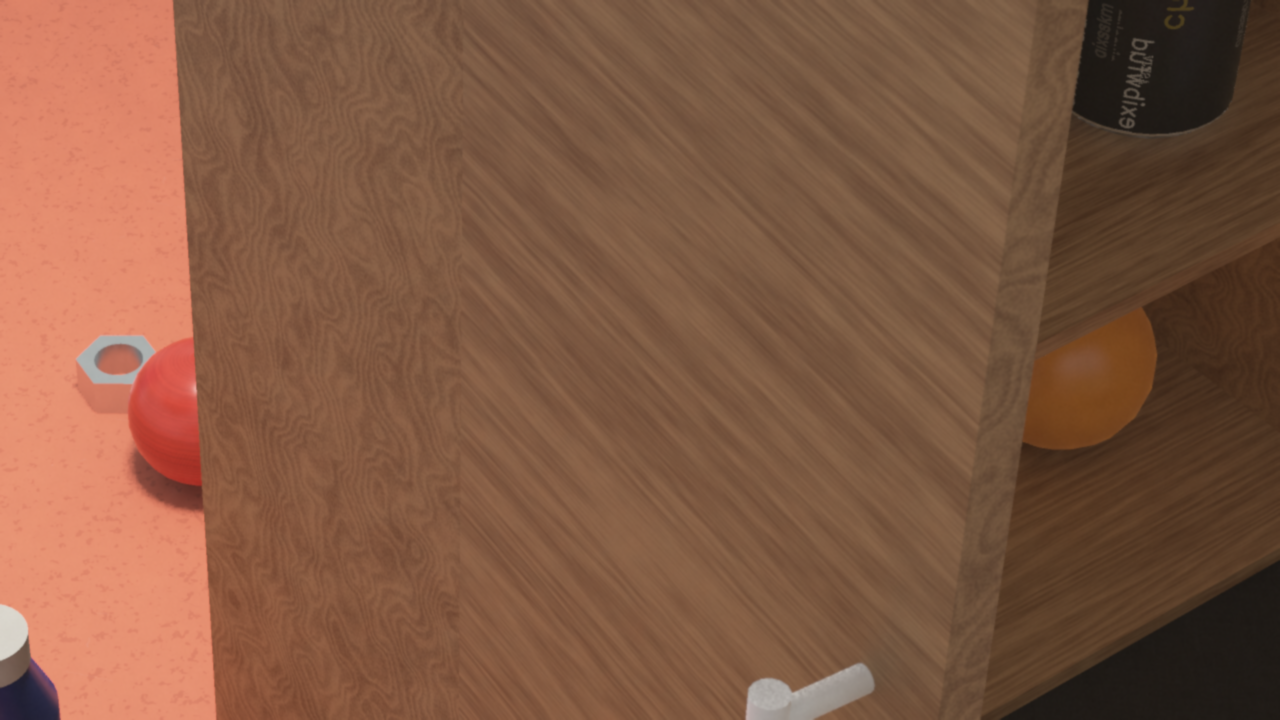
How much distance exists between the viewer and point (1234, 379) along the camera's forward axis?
4.836 feet

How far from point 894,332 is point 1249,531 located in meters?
0.664

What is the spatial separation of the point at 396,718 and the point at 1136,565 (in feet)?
1.206

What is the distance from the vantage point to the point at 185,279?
5.009 feet

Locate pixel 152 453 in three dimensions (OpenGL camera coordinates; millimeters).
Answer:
(-201, -39, -1397)

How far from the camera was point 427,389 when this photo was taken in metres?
1.055

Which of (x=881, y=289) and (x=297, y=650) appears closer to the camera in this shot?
(x=881, y=289)

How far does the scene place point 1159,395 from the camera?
4.851 ft

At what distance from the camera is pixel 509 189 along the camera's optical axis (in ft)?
3.075

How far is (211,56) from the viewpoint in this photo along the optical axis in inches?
42.93

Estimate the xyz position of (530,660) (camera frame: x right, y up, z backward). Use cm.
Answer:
(-3.4, -9.2, -103.7)

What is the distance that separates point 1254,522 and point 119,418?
1.590 ft

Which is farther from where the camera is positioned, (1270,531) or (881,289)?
(1270,531)

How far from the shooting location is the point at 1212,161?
1289 millimetres

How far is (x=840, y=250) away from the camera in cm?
79.3

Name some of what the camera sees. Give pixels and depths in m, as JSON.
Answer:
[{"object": "nut", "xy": [110, 363], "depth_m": 1.470}]

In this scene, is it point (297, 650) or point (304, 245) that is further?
point (297, 650)

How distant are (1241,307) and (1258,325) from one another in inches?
0.44
